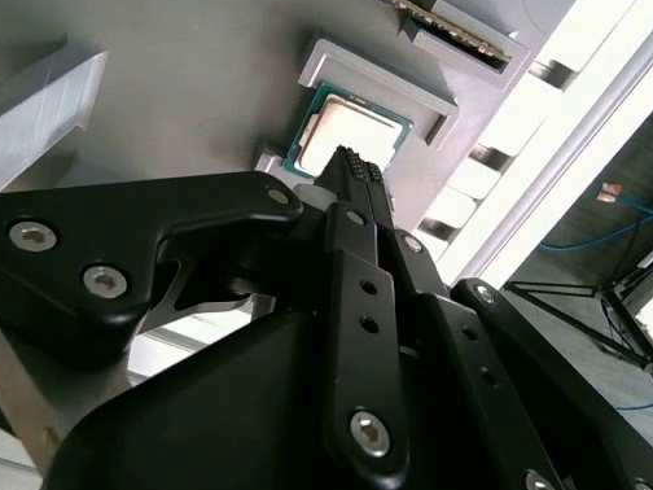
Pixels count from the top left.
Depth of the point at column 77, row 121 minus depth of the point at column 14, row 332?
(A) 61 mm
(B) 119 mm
B
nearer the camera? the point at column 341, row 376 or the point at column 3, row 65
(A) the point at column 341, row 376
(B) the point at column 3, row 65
A
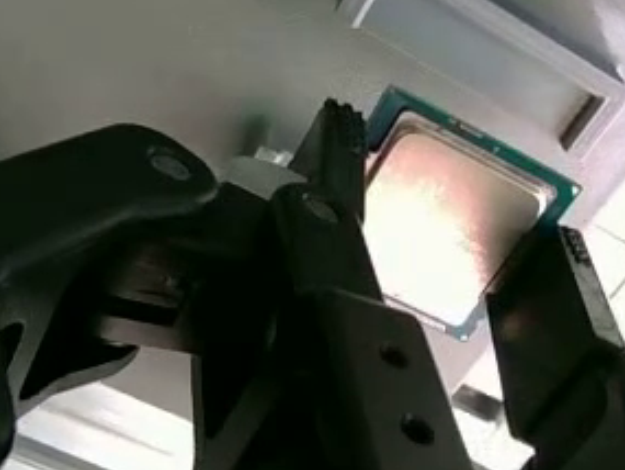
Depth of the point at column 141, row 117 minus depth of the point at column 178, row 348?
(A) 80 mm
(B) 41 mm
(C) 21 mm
A
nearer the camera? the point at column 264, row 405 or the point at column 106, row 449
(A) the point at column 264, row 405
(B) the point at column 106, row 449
A
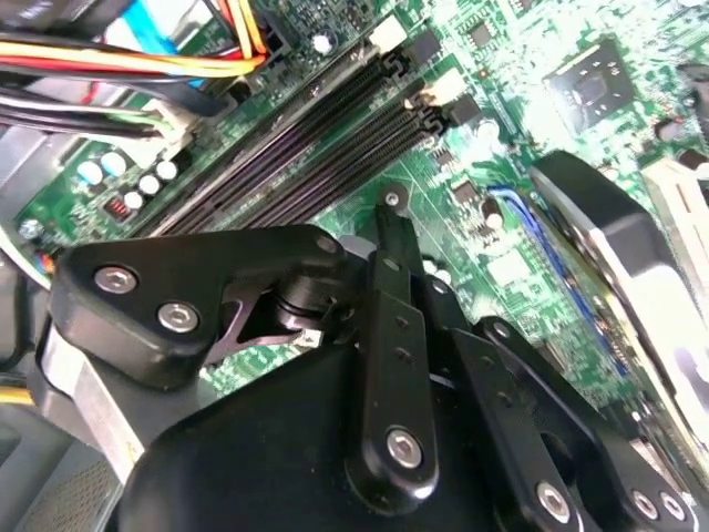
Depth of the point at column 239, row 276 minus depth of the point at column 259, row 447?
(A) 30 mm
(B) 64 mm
A
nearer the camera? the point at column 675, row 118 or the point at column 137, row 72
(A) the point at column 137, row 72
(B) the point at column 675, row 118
A
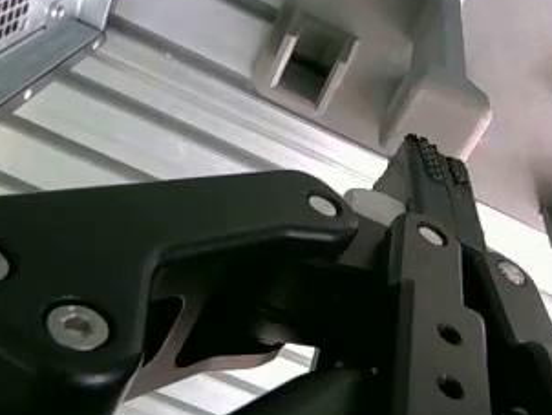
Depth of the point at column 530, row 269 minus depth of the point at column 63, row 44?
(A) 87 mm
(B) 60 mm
B
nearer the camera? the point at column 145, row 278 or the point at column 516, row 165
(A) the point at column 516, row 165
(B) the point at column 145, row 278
B
